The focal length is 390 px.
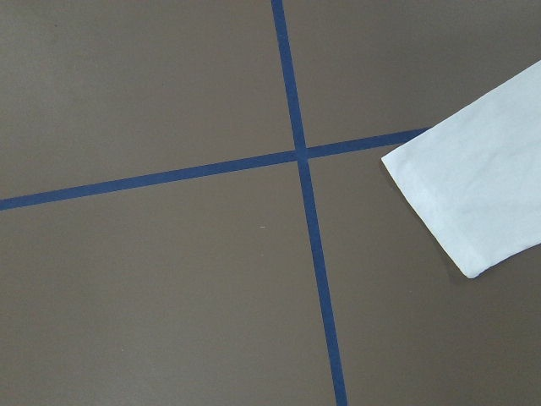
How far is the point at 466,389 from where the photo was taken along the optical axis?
34.6 centimetres

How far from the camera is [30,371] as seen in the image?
14.61 inches

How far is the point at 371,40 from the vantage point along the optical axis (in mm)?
352

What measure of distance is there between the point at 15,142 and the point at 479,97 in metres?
0.428

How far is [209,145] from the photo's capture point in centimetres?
36.1

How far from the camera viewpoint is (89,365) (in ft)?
1.206

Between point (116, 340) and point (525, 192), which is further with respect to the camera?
point (116, 340)

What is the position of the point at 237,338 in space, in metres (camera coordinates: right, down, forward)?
(-0.030, 0.122, 0.359)

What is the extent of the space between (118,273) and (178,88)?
18.0 cm

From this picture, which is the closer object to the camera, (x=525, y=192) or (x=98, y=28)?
(x=525, y=192)

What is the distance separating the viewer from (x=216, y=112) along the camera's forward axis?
0.360 metres

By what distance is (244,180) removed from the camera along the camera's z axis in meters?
0.359

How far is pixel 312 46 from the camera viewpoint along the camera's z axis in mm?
355

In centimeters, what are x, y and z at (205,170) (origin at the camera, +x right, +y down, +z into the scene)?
(-6.0, -3.2, 36.1)

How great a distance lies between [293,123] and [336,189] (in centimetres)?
7.1

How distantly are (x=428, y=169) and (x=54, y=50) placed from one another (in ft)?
1.191

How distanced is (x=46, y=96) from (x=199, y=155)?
6.18 inches

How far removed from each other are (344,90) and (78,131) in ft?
0.818

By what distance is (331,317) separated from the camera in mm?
353

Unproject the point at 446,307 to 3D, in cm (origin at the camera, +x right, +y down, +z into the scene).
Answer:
(15.5, 9.0, 34.7)
